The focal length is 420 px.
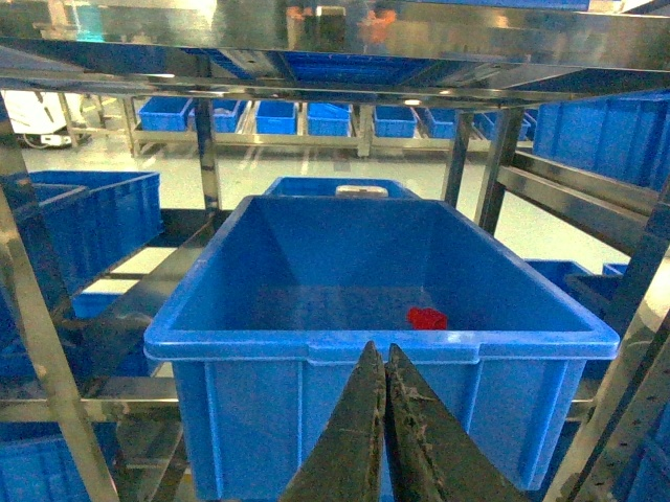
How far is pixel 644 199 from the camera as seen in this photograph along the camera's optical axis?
2.150ft

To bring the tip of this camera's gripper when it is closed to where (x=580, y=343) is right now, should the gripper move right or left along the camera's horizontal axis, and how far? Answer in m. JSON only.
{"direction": "right", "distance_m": 0.169}

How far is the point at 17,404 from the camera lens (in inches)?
19.01

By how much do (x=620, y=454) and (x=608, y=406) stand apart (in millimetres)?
171

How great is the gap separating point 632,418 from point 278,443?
1.809 ft

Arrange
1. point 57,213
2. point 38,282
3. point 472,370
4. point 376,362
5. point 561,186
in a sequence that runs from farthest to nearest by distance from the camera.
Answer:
point 561,186 → point 57,213 → point 38,282 → point 472,370 → point 376,362

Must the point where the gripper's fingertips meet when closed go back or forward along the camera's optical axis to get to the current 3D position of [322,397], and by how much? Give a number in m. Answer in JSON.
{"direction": "forward", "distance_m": 0.214}

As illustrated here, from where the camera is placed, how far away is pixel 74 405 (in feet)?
1.60

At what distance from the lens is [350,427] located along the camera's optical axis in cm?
7.0

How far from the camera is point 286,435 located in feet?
1.08

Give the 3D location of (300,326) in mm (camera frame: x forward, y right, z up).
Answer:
(659, -65, -108)

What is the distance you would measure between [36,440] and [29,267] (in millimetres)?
505

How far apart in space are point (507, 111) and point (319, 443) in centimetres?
111.3

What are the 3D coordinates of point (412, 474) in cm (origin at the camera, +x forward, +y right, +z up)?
(7.0, 1.2, -3.7)

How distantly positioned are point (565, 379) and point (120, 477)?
0.61 metres

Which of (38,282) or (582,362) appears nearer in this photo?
(582,362)

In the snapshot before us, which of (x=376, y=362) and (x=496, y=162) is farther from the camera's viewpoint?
(x=496, y=162)

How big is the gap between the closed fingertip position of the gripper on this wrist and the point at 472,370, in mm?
237

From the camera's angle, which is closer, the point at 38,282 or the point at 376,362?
the point at 376,362

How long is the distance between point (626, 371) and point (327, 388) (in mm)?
418

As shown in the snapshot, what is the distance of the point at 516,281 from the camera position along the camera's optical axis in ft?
1.51

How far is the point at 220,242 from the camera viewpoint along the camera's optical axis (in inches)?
19.27

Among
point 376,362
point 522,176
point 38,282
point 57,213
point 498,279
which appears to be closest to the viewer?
point 376,362

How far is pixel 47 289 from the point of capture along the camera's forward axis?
42.3 centimetres

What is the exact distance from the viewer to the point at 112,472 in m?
0.57

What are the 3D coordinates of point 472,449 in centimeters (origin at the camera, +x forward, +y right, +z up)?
(6.7, 2.1, -3.1)

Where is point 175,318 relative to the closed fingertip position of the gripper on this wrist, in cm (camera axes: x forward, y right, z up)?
(21.6, -13.6, -2.3)
